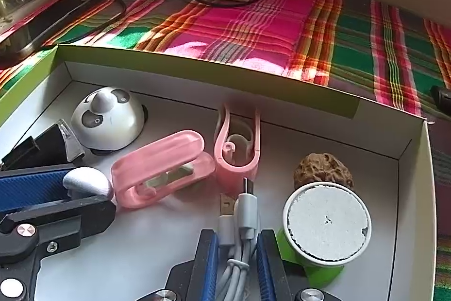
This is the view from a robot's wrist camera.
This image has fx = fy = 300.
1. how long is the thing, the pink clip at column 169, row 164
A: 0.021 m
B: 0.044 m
B
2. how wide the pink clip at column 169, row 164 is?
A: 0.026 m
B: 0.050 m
A
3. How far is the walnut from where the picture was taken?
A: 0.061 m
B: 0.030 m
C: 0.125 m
C
